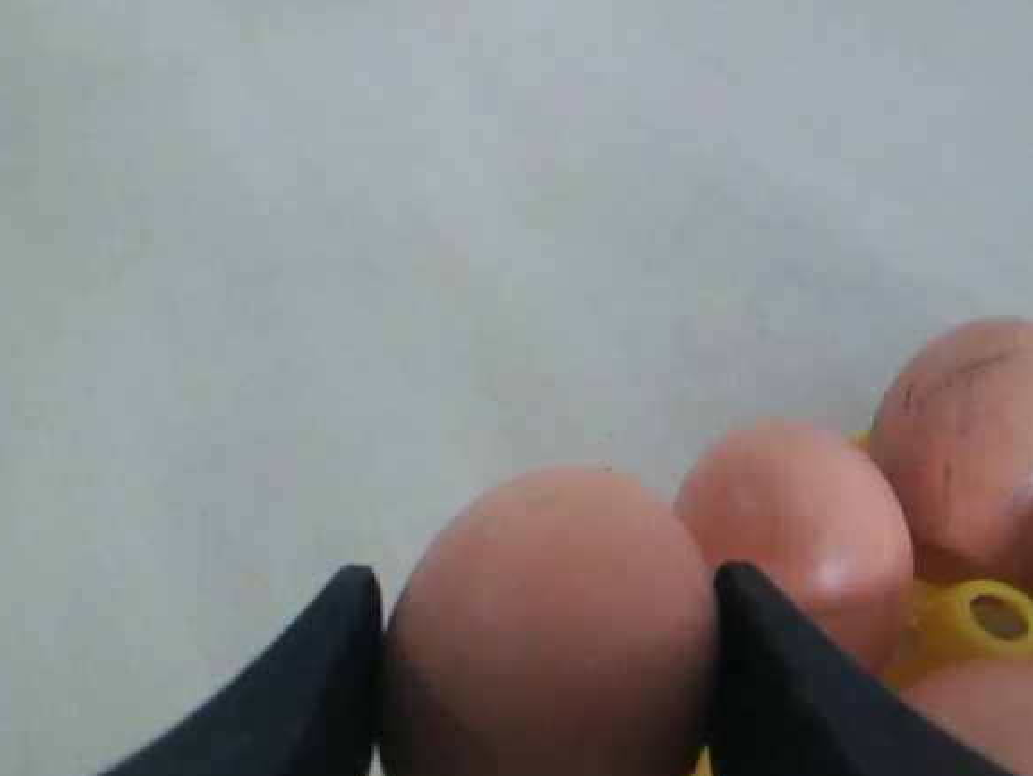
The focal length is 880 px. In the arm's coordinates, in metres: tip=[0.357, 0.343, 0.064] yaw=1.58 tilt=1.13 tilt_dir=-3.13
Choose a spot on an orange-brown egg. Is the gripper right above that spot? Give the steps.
Orange-brown egg: at (543, 717)
Where the gripper would land: (547, 628)
Gap right in the picture ~ 0.000 m
Gap up in the picture ~ -0.023 m
Picture right, in the arm's axes = (cos(yaw), sin(yaw)) = (cos(1.58), sin(1.58)) = (-0.009, 1.000)
Picture up, in the arm's axes = (-sin(yaw), cos(yaw)) = (-1.000, -0.009)
Move = gap right * picture right + gap up * picture up = 0.000 * (-0.009, 1.000) + (-0.023) * (-1.000, -0.009) = (0.023, 0.000) m
New position = tip + move = (0.357, 0.343) + (0.023, 0.000) = (0.380, 0.343) m
Distance to move = sqrt(0.023**2 + 0.000**2) = 0.023 m
Lined up (within 0.02 m)? 0.023 >= 0.02, so no
